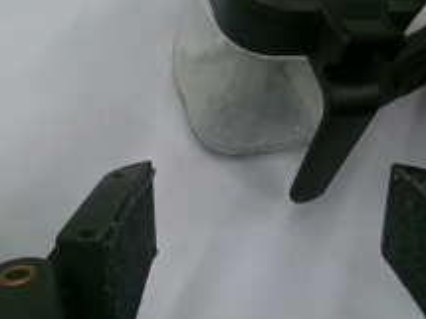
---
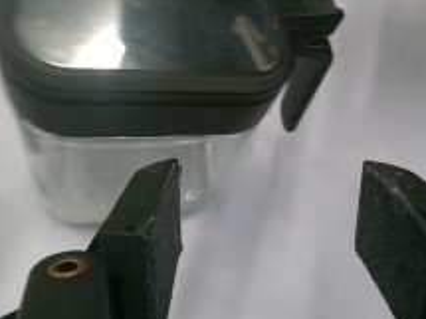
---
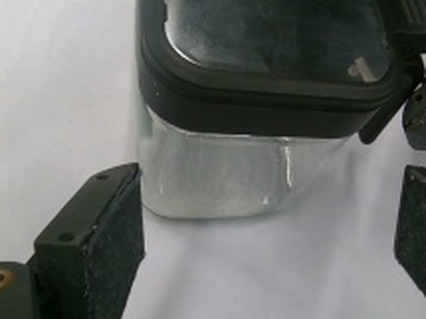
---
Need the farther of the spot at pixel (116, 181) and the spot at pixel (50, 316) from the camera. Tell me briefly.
Farther: the spot at pixel (116, 181)

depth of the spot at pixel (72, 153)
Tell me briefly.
0.183 meters or so.

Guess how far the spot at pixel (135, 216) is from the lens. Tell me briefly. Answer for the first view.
Close to 0.089 meters.

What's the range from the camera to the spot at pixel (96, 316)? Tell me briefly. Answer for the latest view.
About 0.073 meters.

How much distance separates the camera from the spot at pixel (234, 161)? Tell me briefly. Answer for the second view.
Its depth is about 0.195 meters.

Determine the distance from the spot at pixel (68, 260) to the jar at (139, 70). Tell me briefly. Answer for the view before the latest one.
Looks like 0.046 meters.

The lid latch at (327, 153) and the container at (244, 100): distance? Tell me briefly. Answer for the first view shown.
I get 0.052 meters.

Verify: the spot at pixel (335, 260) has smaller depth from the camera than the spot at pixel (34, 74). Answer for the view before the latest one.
no

